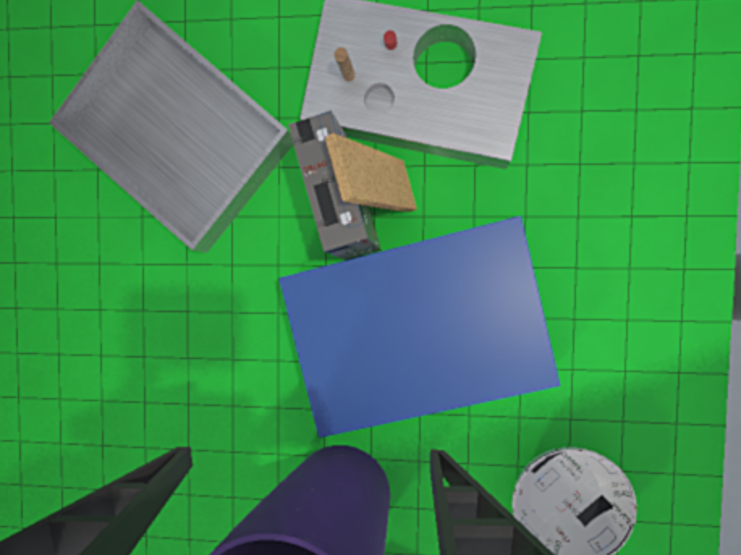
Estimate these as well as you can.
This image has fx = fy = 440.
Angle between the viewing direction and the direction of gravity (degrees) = 9
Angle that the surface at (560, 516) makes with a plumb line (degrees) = 89
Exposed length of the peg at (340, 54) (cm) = 2.8
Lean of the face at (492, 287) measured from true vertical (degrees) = 90
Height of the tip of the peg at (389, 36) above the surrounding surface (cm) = 0.8
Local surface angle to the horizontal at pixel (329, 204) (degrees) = 0
